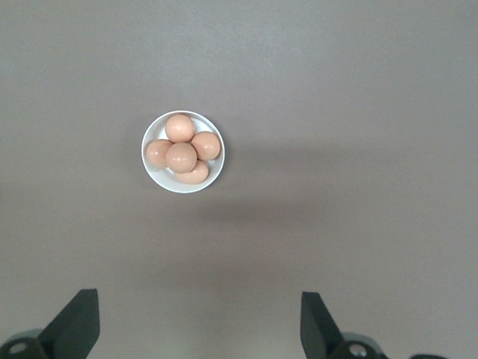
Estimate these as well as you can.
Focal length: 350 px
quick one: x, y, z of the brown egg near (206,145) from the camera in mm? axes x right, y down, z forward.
(-26, -40, 481)

